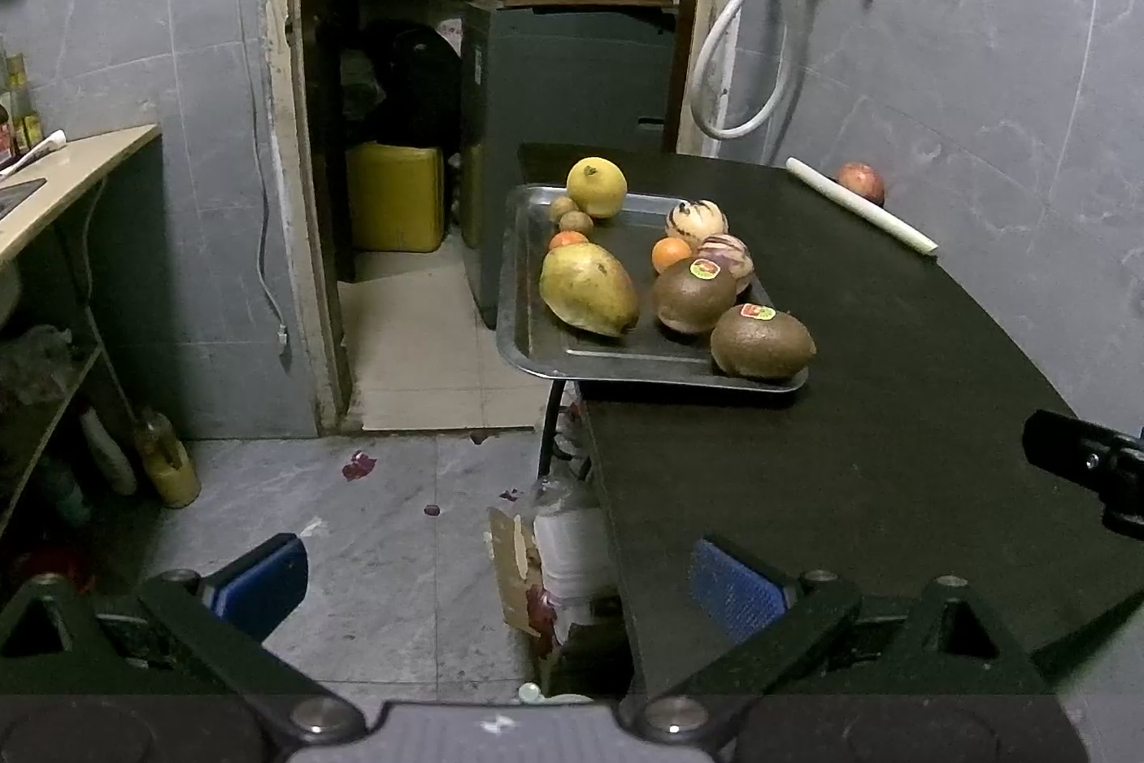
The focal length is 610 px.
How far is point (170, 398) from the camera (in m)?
1.24
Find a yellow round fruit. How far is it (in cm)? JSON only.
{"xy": [597, 189], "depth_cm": 51.3}
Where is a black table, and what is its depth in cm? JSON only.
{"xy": [899, 357], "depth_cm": 41.1}
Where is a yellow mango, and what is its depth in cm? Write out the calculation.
Pixel: (586, 287)
Edges: (540, 273), (639, 301)
Apparent size = √((639 - 540)² + (301 - 273)²) = 103 px
Actual size ≈ 6.7 cm
Depth = focal length · actual size / apparent size = 610 · 6.7 / 103 = 39.7 cm
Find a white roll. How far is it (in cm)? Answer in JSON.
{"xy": [865, 209], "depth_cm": 62.6}
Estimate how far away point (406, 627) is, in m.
1.00
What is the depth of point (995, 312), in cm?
48.4
